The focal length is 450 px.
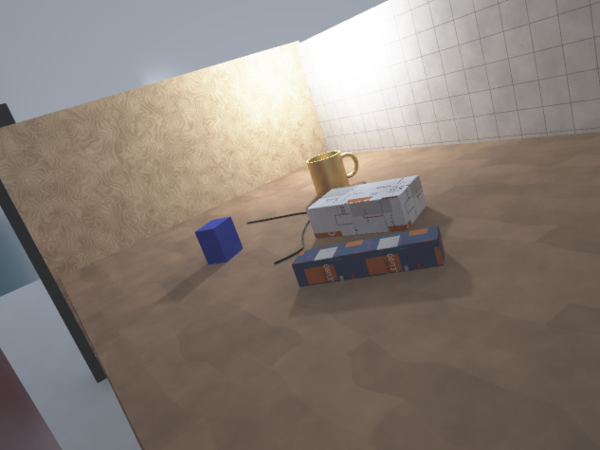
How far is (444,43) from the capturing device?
103.3 cm

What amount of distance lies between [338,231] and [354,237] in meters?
0.035

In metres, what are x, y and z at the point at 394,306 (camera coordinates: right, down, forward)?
(0.106, 0.091, 0.506)

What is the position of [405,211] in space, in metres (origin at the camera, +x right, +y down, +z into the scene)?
(0.163, -0.021, 0.701)

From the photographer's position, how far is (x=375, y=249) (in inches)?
22.74

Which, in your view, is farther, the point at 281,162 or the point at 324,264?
the point at 281,162

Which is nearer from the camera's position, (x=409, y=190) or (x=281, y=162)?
(x=409, y=190)

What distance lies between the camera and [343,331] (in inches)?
19.39

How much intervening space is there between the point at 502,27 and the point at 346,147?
0.640 metres

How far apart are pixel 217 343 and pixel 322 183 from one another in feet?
1.842

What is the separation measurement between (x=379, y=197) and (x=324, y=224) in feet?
0.376

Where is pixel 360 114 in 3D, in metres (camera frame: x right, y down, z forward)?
(0.183, -0.333, 1.357)

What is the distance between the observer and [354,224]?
0.748 meters

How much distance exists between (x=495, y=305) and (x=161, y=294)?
0.558 metres

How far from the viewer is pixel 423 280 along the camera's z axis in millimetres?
539

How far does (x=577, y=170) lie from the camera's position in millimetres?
709

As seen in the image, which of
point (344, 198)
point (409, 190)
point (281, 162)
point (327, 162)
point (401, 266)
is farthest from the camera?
point (281, 162)

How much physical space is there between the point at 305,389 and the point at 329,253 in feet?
0.756

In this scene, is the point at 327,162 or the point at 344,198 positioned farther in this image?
the point at 327,162

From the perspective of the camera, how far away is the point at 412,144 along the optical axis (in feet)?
4.071

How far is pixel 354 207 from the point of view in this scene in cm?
73.3

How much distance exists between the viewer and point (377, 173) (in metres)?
1.099

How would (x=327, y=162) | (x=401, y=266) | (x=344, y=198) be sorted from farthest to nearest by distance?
(x=327, y=162)
(x=344, y=198)
(x=401, y=266)
